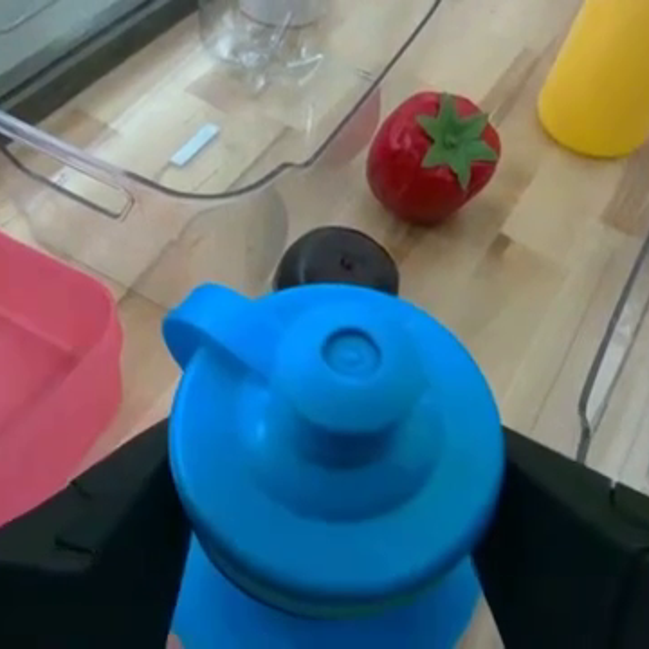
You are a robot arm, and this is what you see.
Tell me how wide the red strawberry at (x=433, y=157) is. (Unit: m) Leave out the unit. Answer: 0.067
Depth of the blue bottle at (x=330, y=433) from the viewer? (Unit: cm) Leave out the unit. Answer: 6.7
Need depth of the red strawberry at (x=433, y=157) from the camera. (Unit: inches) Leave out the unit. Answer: 11.3
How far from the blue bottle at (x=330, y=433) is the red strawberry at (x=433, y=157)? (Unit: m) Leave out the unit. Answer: 0.251
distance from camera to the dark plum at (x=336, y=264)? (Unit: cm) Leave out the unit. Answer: 25.5
